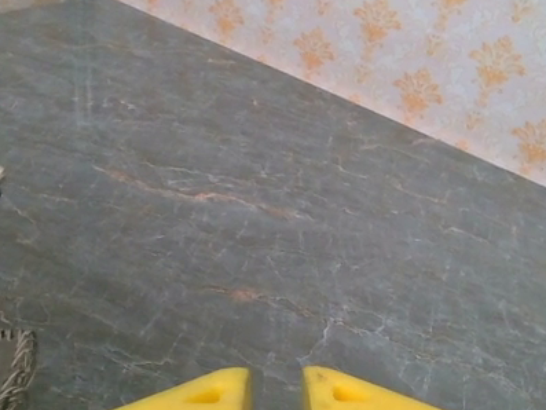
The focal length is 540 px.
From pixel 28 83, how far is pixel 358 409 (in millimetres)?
577

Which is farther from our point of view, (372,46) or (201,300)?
(372,46)

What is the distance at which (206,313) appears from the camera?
1.163 ft

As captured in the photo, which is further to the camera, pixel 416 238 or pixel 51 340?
pixel 416 238

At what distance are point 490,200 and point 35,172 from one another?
1.366 ft

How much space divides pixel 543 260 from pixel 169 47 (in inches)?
19.92

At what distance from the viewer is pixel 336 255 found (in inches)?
16.57

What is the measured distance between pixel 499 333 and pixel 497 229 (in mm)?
132

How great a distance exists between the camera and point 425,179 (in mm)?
534

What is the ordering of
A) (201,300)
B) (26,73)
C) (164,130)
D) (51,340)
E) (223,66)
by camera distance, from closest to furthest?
(51,340)
(201,300)
(164,130)
(26,73)
(223,66)

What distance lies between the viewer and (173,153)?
1.635 feet

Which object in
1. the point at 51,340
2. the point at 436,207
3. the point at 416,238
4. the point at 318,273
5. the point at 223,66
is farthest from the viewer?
the point at 223,66

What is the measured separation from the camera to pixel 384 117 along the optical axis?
2.062 feet

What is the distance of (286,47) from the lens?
0.690 m

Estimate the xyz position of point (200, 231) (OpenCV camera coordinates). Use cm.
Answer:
(-5.6, 2.0, 41.6)

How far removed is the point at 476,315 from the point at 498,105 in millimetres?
276

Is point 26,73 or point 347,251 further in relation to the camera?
point 26,73

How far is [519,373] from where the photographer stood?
35.4 cm

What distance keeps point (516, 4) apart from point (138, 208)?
0.413 m

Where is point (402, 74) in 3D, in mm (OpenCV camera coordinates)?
(150, -151, 617)

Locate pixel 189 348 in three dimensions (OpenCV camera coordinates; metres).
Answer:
(-0.051, 0.087, 0.329)

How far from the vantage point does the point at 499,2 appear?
0.528m

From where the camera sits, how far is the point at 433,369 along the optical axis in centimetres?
34.6
